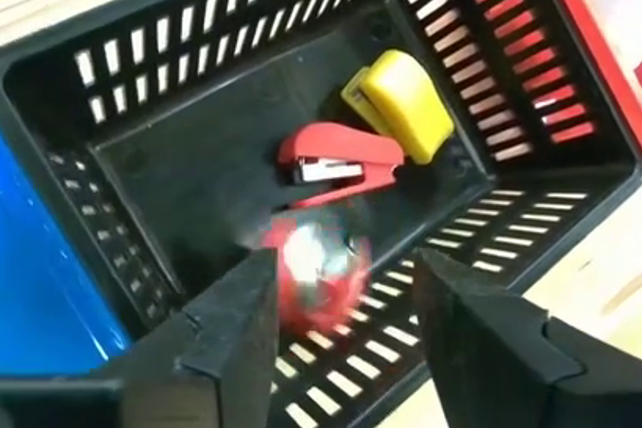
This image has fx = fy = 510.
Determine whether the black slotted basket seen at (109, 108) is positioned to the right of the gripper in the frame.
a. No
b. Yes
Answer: a
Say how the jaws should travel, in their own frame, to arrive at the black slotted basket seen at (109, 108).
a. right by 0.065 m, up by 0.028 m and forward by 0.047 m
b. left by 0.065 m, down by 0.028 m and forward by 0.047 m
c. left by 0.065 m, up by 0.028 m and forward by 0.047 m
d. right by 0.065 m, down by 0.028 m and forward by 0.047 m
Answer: c
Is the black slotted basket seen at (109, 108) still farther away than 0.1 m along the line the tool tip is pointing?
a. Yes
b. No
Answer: b
